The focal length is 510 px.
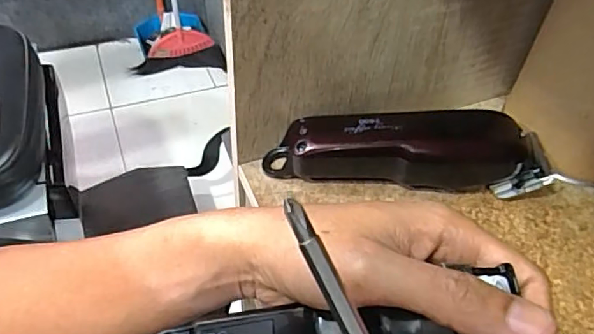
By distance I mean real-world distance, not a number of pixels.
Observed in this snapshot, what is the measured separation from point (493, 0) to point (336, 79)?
0.377 ft

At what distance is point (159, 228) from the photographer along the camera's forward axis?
0.276 m

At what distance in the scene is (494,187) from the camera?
0.337 meters

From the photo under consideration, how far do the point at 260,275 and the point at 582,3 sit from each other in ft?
0.789

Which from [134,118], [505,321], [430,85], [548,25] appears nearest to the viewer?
[505,321]

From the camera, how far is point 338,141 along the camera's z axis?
31.4cm

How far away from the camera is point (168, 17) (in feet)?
6.525

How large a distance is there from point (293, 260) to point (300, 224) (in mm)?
79

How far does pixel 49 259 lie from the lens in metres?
0.309

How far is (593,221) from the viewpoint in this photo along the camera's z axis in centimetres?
33.1

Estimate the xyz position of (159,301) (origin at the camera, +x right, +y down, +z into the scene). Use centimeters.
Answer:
(-7.6, 7.4, 28.2)

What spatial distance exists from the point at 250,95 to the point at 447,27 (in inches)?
5.45

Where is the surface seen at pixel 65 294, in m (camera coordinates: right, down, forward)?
(-0.134, 0.074, 0.295)

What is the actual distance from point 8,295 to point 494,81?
0.368 m

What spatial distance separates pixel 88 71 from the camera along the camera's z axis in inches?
73.20

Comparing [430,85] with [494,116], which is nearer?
[494,116]

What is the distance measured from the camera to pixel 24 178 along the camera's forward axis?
0.793 m

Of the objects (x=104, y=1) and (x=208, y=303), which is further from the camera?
(x=104, y=1)

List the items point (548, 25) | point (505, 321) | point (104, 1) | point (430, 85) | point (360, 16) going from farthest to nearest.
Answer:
point (104, 1), point (430, 85), point (548, 25), point (360, 16), point (505, 321)

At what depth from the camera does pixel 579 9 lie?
0.300m

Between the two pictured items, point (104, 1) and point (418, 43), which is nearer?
point (418, 43)

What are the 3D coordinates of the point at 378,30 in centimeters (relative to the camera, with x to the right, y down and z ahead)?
(5.0, -8.3, 31.2)

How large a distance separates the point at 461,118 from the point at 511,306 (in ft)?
0.542
